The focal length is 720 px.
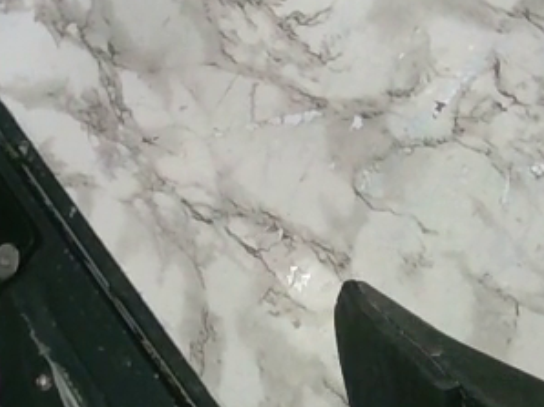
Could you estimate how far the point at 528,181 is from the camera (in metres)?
0.363

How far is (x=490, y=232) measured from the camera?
0.367 m

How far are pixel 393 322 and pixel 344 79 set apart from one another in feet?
1.062

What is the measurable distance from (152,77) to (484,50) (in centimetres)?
22.8

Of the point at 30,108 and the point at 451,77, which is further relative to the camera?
the point at 30,108

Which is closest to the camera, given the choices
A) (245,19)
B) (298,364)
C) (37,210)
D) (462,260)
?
(462,260)

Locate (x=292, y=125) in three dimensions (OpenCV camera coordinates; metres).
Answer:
(0.012, -0.047, 0.438)

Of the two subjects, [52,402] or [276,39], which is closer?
[276,39]

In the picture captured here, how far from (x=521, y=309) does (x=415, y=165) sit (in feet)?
0.299

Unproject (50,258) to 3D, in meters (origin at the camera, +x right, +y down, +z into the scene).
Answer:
(-0.166, 0.041, 0.520)

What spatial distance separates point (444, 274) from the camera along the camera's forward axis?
0.374 meters

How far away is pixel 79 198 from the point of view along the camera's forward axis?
0.518 m

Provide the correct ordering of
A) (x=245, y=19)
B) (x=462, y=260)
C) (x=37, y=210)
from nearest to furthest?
1. (x=462, y=260)
2. (x=245, y=19)
3. (x=37, y=210)

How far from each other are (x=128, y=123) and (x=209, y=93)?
0.230ft

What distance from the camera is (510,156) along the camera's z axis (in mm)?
370

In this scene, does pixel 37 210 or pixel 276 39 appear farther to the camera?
pixel 37 210

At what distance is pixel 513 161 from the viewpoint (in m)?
0.368

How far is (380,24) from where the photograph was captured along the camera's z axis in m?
0.421

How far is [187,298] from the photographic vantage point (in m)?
0.450

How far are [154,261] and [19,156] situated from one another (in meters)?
0.177

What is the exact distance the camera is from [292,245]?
1.381ft

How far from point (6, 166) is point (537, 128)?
1.318ft

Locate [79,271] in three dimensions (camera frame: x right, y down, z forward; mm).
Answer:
(-139, 49, 504)
